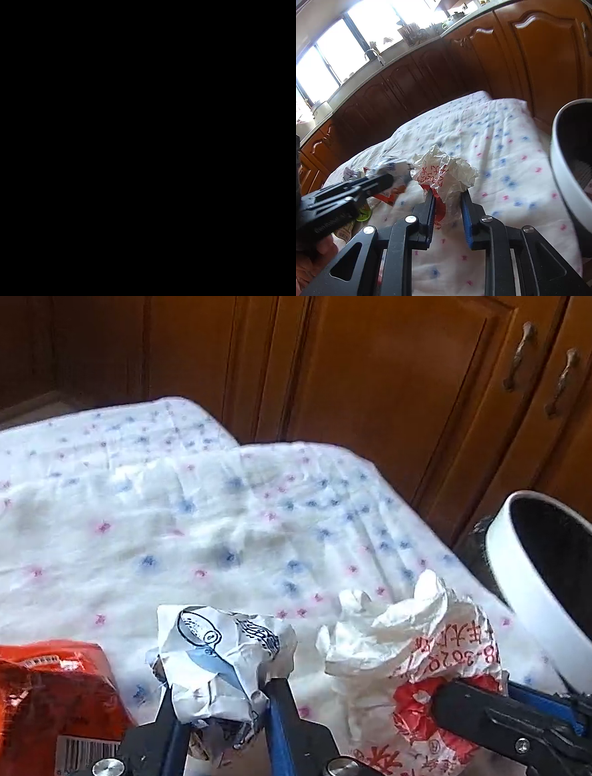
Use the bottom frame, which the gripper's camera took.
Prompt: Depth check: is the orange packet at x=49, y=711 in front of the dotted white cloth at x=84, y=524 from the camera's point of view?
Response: Yes.

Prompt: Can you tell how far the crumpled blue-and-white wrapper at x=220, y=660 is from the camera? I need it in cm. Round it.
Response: Around 10 cm.

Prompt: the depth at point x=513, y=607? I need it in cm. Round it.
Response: Its depth is about 24 cm.

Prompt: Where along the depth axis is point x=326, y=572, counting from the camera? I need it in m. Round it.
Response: About 0.22 m.

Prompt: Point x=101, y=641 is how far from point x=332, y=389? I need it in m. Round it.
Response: That's roughly 0.64 m.

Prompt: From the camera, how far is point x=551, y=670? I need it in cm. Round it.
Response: About 20 cm.

